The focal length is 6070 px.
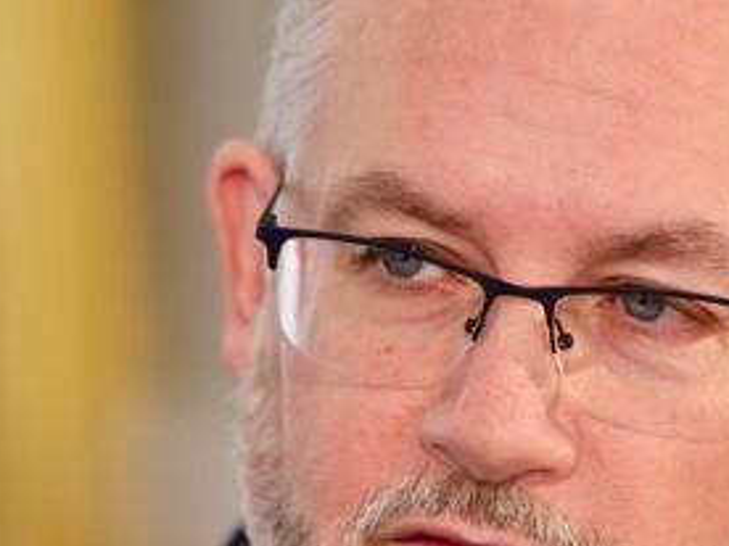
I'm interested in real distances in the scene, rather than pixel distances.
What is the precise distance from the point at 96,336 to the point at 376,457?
6835 millimetres

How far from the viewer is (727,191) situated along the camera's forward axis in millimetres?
4527

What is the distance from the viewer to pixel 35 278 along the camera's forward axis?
1112 centimetres

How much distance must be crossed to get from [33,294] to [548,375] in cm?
684

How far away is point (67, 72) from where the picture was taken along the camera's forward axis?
10.9 metres

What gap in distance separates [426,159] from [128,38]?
21.9ft

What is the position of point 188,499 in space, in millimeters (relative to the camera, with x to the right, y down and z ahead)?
(-337, 436, 11673)

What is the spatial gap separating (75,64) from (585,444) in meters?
6.62

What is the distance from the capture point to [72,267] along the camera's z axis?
11136 mm

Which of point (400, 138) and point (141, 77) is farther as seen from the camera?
point (141, 77)

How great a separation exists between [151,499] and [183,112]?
0.74 meters

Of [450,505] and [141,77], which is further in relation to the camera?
[141,77]

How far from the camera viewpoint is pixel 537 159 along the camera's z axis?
4.37 metres

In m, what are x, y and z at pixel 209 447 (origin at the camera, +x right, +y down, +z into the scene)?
(-0.30, 0.34, 11.73)

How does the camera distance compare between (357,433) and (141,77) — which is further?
(141,77)

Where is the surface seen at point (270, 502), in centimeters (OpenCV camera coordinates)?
(-7, 18, 463)

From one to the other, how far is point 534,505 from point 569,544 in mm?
47

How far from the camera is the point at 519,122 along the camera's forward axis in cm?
439

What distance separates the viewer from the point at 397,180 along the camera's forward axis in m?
4.44

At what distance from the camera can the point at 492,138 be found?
438cm

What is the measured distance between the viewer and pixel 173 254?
11757 millimetres
